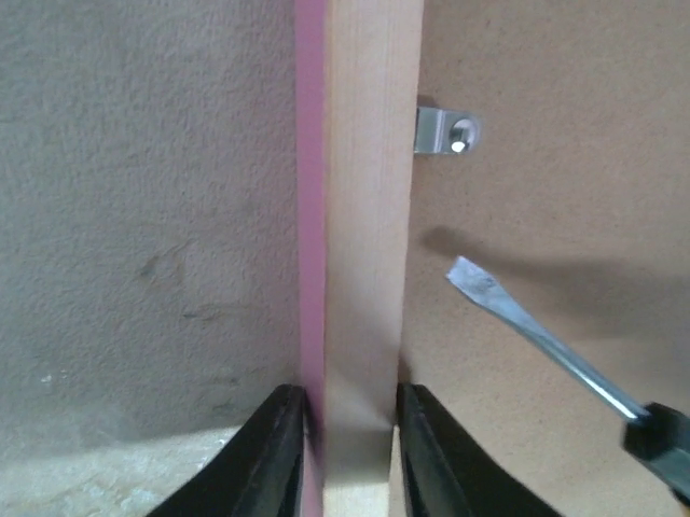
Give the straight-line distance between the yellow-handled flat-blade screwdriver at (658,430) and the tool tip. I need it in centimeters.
5.9 centimeters
